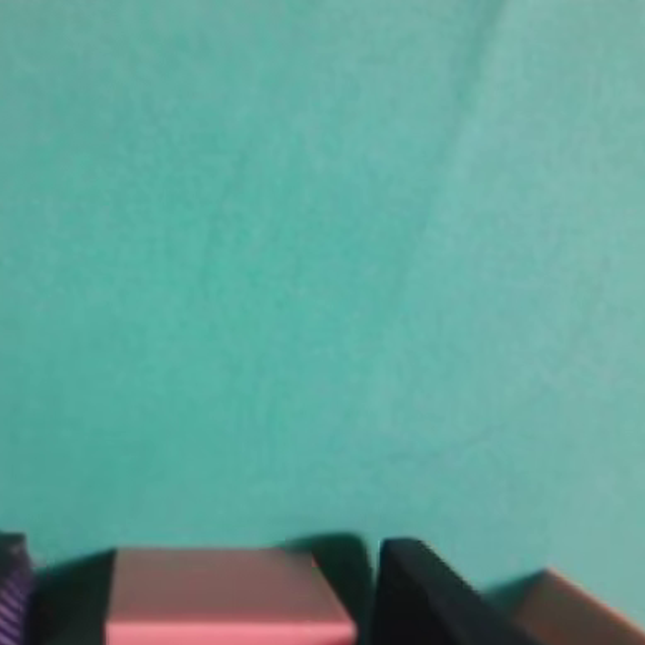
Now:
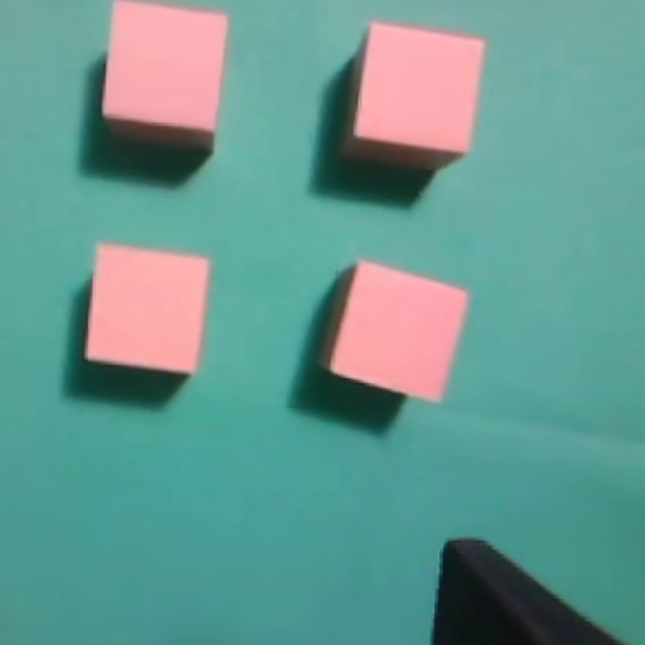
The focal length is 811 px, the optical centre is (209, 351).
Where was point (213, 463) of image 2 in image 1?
out of view
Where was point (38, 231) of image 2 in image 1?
out of view
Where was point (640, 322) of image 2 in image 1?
out of view
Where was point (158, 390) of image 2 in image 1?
out of view
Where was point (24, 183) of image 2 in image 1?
out of view
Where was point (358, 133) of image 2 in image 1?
out of view
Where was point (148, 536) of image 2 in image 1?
out of view
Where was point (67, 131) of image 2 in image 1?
out of view
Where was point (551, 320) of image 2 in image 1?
out of view
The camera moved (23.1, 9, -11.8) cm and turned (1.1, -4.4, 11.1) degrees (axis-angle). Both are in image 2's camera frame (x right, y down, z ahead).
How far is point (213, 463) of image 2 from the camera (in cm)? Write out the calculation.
Same point in image 1: out of view, so can't triangulate
Depth by eye ≈ 25.2 cm
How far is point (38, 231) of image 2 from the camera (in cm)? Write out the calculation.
Same point in image 1: out of view, so can't triangulate
Depth by eye ≈ 24.8 cm
